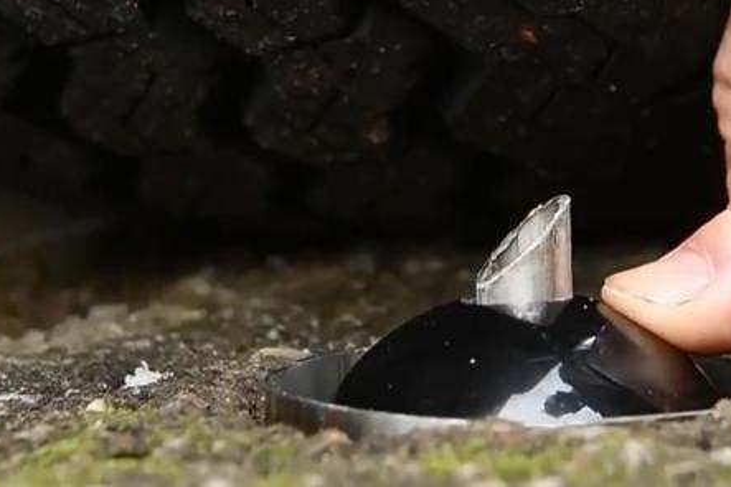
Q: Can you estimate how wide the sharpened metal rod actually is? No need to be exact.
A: I'd put it at 1 centimeter.
